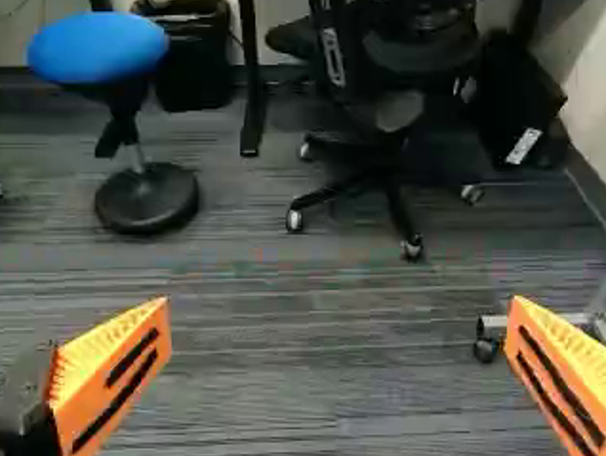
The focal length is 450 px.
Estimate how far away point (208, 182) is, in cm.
161.2
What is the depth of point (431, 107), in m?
2.041
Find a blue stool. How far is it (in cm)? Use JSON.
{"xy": [103, 54], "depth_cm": 104.2}
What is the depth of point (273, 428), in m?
0.977
